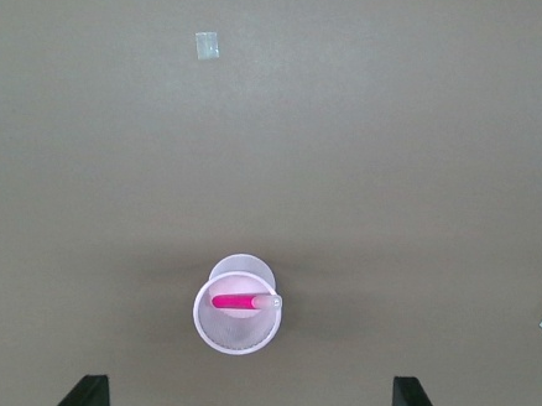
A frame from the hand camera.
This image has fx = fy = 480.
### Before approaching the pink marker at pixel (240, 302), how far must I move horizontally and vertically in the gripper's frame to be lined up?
Move 0.038 m to the left and 0.080 m down.

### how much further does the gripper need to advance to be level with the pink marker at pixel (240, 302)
0.368 m along the approach axis.

